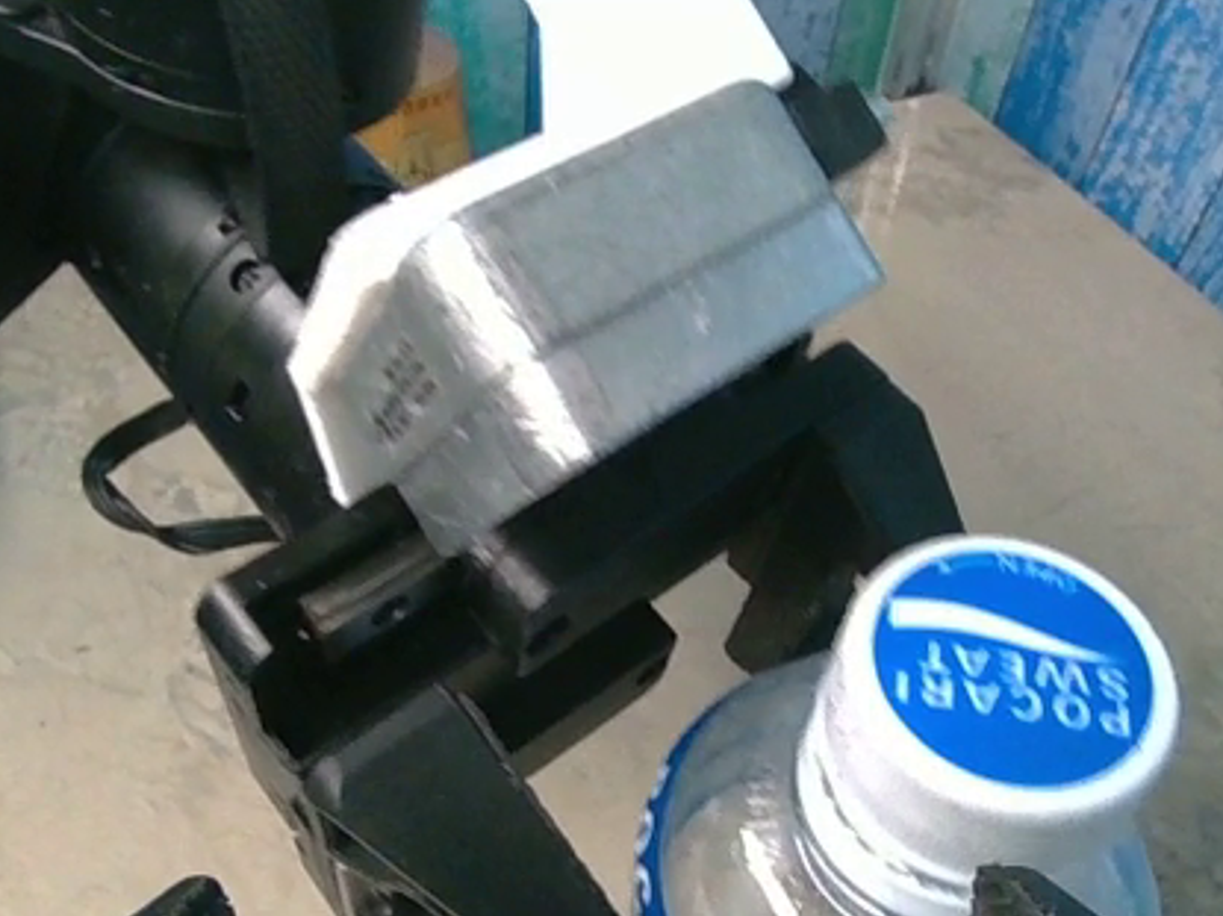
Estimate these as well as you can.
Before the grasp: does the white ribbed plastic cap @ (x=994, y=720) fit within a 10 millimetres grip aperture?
no

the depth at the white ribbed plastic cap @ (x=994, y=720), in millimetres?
Somewhere near 98 millimetres.

